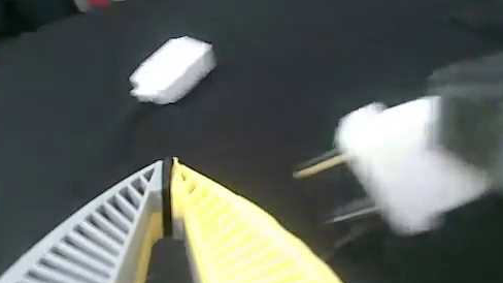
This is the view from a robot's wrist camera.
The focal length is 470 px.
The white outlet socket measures 6 cm across.
